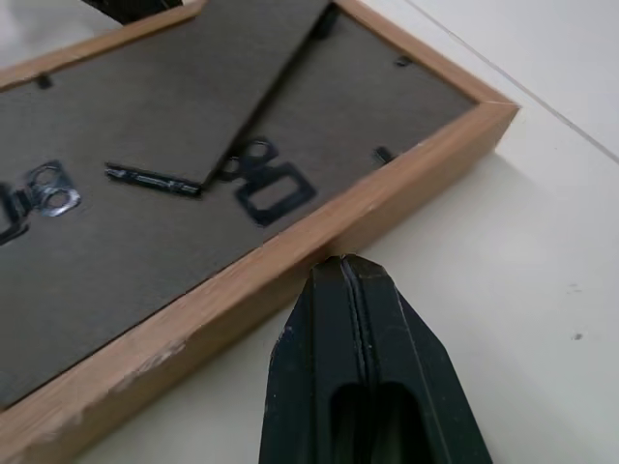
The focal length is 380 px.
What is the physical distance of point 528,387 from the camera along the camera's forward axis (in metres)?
0.10

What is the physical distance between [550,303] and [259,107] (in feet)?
0.37

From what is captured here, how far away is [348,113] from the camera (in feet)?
0.41

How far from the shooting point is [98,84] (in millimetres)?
139

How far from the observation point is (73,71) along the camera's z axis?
14.2 centimetres

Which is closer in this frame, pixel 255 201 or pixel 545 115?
pixel 255 201

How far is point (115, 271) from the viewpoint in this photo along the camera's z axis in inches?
3.71

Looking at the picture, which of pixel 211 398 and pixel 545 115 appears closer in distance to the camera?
pixel 211 398

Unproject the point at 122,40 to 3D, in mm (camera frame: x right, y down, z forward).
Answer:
(-72, -76, 149)

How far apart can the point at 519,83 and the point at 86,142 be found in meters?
0.18

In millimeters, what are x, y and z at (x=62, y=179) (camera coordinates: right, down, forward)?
(-72, -16, 112)

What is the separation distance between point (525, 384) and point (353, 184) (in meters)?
0.07

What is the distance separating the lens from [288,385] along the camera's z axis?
0.06 meters

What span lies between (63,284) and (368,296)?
0.244 ft

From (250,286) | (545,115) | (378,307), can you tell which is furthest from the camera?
(545,115)

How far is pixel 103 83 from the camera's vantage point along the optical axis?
0.459 feet

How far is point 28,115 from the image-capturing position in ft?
0.42

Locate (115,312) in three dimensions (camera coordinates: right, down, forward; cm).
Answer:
(-4.4, 1.9, 8.8)

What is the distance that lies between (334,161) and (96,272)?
2.77 inches

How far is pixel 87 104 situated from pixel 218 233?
0.251 ft

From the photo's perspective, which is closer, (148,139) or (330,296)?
(330,296)

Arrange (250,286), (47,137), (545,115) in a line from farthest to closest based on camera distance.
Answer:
(545,115) > (47,137) > (250,286)

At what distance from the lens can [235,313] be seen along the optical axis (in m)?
0.09
